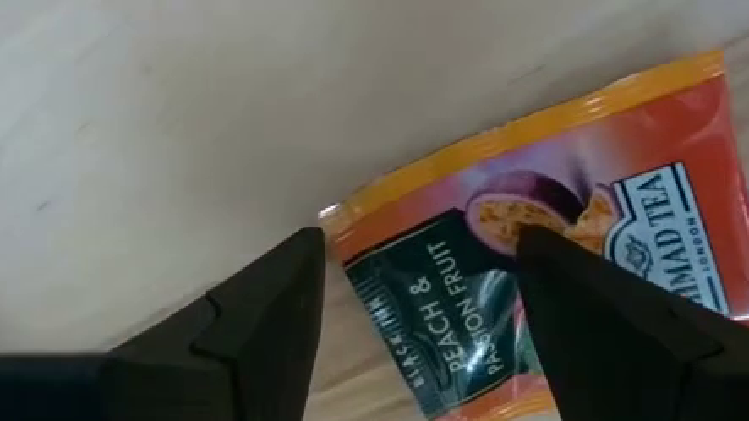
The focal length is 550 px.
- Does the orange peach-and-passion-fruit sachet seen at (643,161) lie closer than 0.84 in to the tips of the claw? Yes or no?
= No.
